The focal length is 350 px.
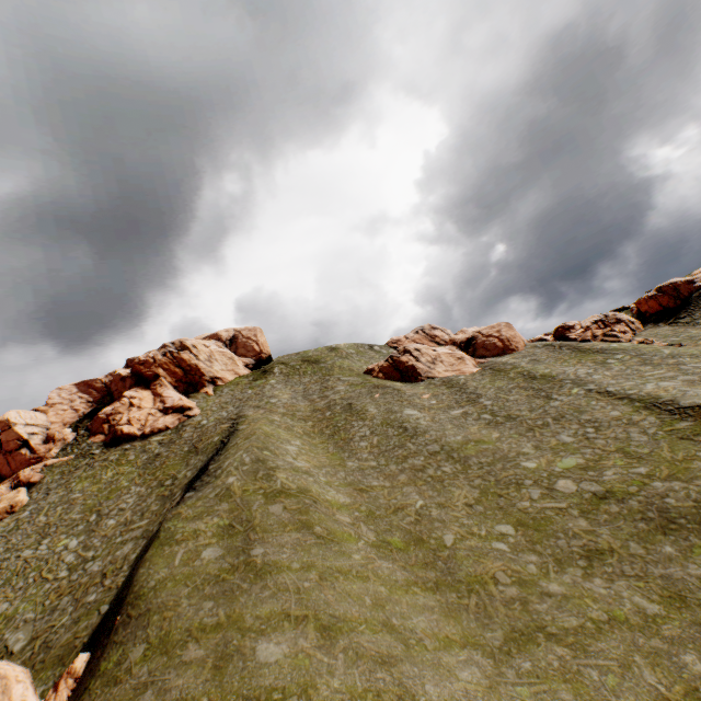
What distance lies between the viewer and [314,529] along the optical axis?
21141mm

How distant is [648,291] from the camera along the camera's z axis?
61.4 metres

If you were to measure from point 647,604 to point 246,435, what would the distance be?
3094 cm

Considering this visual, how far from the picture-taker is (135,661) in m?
14.5

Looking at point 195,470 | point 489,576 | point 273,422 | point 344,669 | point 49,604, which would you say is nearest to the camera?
point 344,669

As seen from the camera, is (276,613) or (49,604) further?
(49,604)

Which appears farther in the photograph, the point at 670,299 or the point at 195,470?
the point at 670,299

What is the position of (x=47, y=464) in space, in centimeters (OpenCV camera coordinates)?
(-4034, 1525, 4669)

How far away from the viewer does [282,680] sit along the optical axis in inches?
486

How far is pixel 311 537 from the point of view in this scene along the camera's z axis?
20.5 meters

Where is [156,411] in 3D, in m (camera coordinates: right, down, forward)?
(-29.43, 9.20, 53.06)

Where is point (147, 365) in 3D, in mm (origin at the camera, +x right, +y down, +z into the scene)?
(-34365, 2501, 59281)

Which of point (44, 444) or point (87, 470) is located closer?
point (87, 470)

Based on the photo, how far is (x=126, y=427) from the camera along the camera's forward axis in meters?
49.2

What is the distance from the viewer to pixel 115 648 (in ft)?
50.5

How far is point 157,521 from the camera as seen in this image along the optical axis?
3017 centimetres

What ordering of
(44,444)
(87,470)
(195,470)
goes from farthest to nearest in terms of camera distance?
(44,444) → (87,470) → (195,470)

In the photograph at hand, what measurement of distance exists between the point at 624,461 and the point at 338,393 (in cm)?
3422

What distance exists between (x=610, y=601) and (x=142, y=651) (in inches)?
803

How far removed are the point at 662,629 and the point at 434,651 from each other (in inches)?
359

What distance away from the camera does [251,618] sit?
1504 centimetres

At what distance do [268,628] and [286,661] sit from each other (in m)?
1.85

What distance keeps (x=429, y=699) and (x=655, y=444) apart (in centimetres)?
2294
